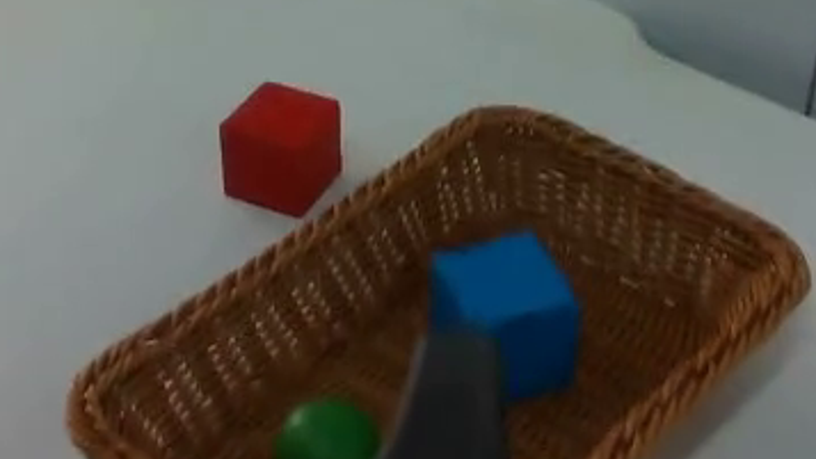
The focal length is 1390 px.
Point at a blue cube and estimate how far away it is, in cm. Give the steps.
Location: (506, 309)
Edge pixels: (486, 242), (527, 399)
Span in pixels = √((527 − 486)² + (399 − 242)²) = 162 px
Real span ≈ 7.1 cm
Distance from the camera = focal length × real span / span in pixels = 1390 × 7.1 / 162 = 60.9 cm
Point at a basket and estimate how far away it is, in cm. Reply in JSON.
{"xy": [188, 377], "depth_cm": 58.9}
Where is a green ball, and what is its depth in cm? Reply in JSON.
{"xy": [325, 451], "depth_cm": 55.0}
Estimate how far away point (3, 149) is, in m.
0.793
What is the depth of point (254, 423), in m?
0.606
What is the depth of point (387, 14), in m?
0.926
